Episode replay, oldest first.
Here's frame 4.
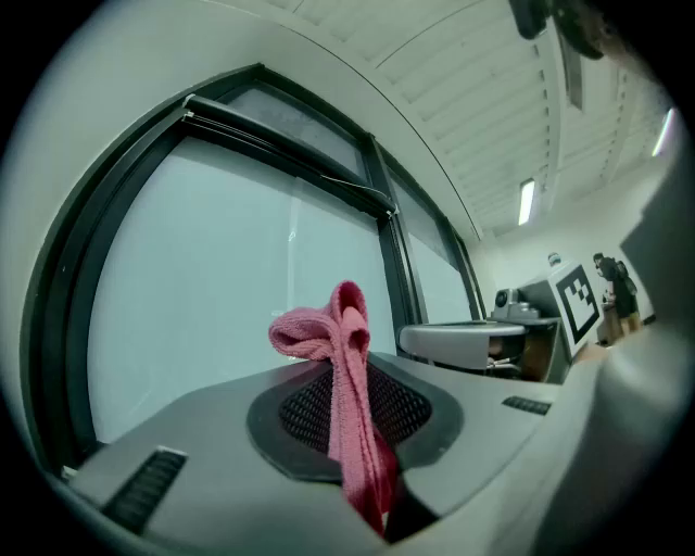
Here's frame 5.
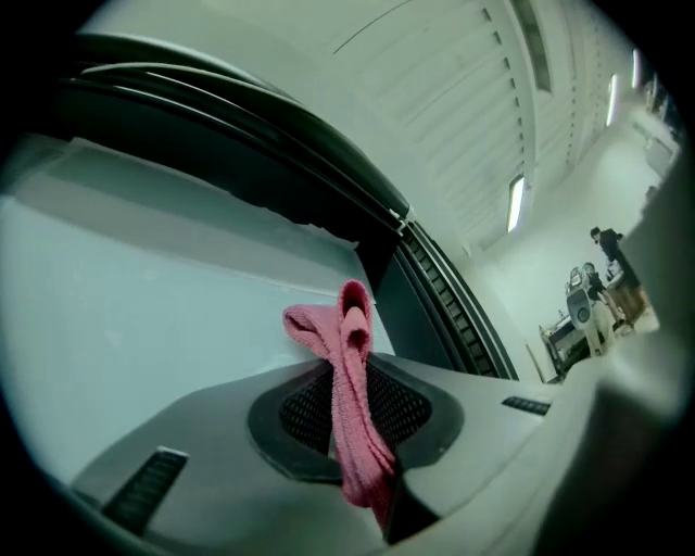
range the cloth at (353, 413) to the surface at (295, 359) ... 5.0 centimeters
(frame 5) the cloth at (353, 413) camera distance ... 8.0 centimeters
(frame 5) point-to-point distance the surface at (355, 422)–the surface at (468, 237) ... 308.7 centimeters
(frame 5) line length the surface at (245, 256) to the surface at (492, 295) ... 328.1 centimeters
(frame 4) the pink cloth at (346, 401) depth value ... 9.0 centimeters
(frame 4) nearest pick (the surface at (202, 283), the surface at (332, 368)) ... the surface at (332, 368)
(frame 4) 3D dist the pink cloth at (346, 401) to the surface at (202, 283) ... 32.3 centimeters
